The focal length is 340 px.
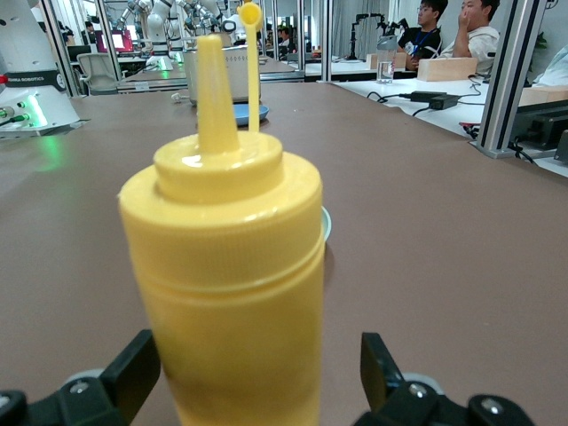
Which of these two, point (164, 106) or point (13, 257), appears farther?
point (164, 106)

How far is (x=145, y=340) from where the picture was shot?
13.8 centimetres

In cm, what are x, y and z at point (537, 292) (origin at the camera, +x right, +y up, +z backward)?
(21.7, -6.7, -29.4)

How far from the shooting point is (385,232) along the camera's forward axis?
0.39 metres

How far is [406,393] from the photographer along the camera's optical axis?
4.05 inches

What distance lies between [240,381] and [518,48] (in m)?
0.68

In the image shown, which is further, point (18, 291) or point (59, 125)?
point (59, 125)

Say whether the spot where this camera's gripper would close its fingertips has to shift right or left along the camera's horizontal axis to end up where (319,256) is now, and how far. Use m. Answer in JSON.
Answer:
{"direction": "right", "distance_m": 0.021}

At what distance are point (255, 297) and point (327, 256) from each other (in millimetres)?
270

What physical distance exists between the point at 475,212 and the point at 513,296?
6.43 inches

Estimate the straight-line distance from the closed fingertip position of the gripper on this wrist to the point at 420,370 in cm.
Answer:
12.9

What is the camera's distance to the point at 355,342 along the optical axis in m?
0.25

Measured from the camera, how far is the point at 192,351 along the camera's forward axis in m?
0.10

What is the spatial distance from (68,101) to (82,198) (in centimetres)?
63.1

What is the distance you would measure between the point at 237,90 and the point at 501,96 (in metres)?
0.83

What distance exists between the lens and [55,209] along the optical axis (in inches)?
18.88

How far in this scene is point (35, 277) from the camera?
340mm

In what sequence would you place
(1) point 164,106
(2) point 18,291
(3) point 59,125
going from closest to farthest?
(2) point 18,291 < (3) point 59,125 < (1) point 164,106

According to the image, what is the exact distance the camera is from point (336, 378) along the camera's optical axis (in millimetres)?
228

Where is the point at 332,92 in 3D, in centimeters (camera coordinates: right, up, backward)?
(18.2, 48.3, -135.8)

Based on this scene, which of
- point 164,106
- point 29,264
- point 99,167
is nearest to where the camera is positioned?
point 29,264

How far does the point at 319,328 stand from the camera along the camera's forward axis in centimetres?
12.4

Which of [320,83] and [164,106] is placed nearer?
[164,106]

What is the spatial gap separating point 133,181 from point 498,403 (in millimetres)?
121

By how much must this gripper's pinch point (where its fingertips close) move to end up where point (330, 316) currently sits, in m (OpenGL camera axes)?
(0.047, -0.023, -0.116)

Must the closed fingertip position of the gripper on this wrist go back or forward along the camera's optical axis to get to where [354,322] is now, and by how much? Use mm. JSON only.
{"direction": "forward", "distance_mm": 108}

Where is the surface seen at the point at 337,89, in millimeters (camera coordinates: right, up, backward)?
(218, 533, -1455)
